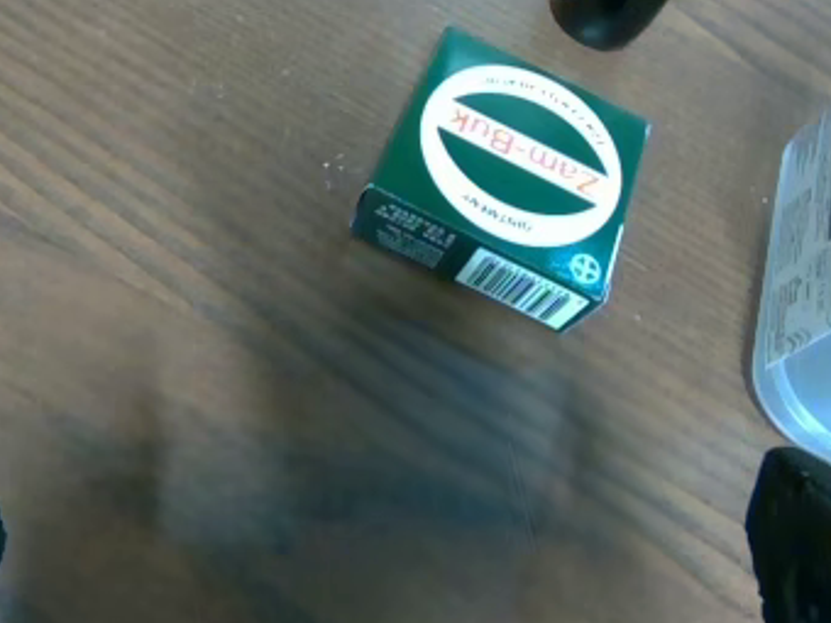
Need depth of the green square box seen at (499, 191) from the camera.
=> Approximately 20.0 cm.
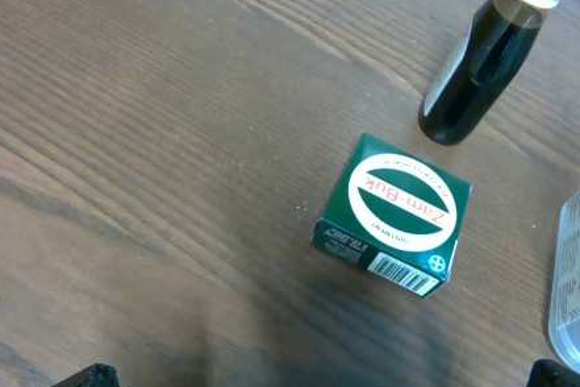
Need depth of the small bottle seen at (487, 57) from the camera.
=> Approximately 21.6 cm.
